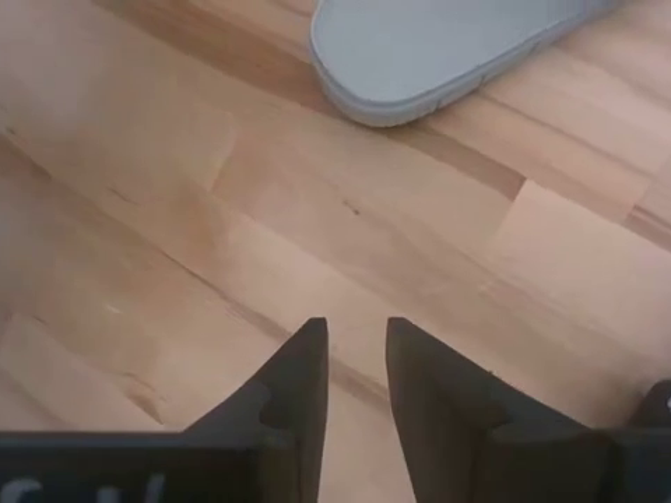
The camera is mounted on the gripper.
Query: Guess how far the spot at (470, 386) is from the lens. [millimeters] Use a full sentence.
Result: The distance from the camera to the spot at (470, 386) is 72 mm.
Query: in the picture how much farther away the spot at (492, 238) is than the spot at (462, 405)
[millimeters] Use a full sentence.
Result: Relative to the camera, the spot at (492, 238) is deeper than the spot at (462, 405) by 170 mm.
Query: Give me the range from the camera to the grey slide located at (435, 49). [millimeters] Use a full sentence.
Result: Measured from the camera, the grey slide located at (435, 49) is 215 mm away.
Query: Does the spot at (319, 70) sit beyond the 100 mm mark from the camera? (Y/N)
Result: Y.
Query: Distance from camera to the spot at (394, 140): does it exceed 100 mm? (Y/N)
Result: Y.
Query: Please determine how far apart the spot at (462, 405) and the grey slide located at (435, 49) are. [millimeters] Use a full sentence.
Result: distance from the spot at (462, 405) to the grey slide located at (435, 49) is roughly 192 mm
Query: Less than 130 mm from the camera: is that where the spot at (568, 404) is? (Y/N)
Result: N.
